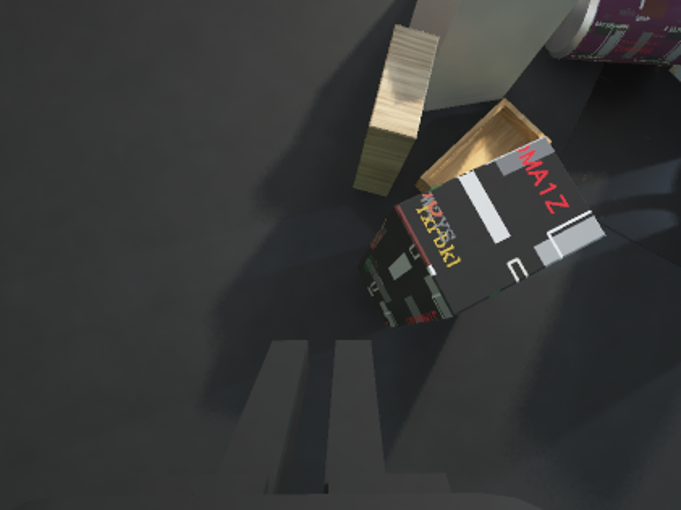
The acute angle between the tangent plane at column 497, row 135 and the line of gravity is 90°.
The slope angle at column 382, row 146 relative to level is 90°.
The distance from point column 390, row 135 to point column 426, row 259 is 9.6 centimetres.
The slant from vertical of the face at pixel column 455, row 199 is 90°.
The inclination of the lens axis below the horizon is 78°.
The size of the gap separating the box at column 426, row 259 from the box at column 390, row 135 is 3.9 centimetres.
